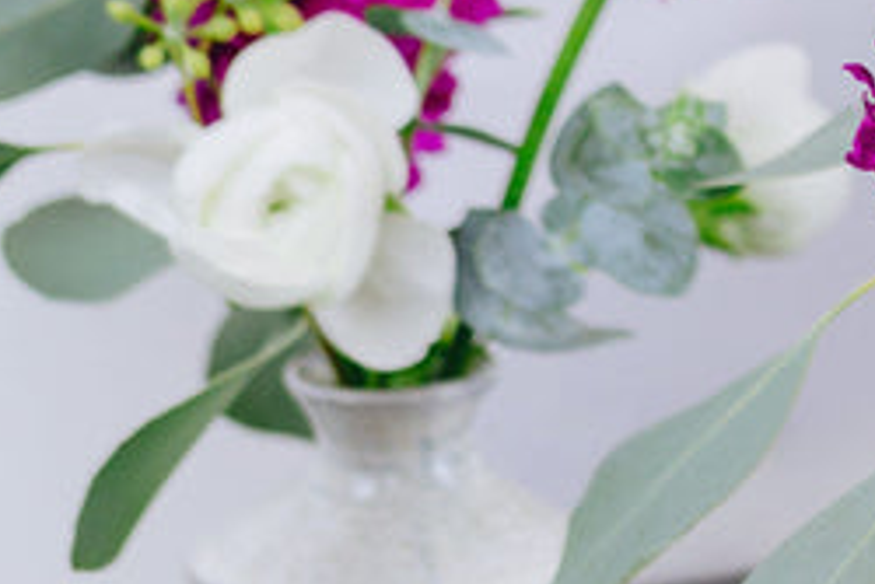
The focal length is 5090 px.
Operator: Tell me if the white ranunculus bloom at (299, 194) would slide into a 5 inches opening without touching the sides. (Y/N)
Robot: Y.
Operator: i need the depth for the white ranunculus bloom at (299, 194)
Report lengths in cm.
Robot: The white ranunculus bloom at (299, 194) sits about 97.3 centimeters away.
